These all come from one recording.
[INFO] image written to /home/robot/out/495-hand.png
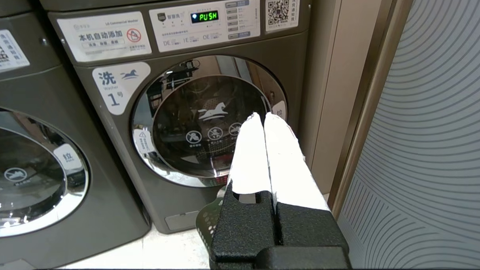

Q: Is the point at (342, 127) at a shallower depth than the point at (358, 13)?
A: no
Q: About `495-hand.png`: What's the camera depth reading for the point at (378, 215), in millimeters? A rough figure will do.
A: 596 millimeters
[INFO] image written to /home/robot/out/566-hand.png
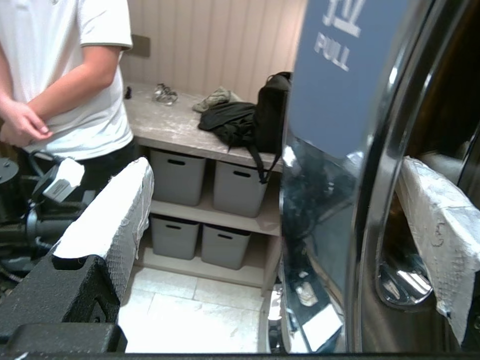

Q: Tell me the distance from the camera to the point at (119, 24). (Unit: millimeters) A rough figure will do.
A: 863 millimeters
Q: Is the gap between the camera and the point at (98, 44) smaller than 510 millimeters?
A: no
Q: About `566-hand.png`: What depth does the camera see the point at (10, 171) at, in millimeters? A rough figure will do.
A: 397 millimeters
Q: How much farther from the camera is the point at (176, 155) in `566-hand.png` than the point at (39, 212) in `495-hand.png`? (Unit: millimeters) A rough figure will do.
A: 416 millimeters
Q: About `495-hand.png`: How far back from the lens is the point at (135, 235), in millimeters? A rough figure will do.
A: 1174 millimeters
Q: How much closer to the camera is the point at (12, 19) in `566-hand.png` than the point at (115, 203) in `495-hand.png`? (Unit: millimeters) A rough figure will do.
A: 135 millimeters
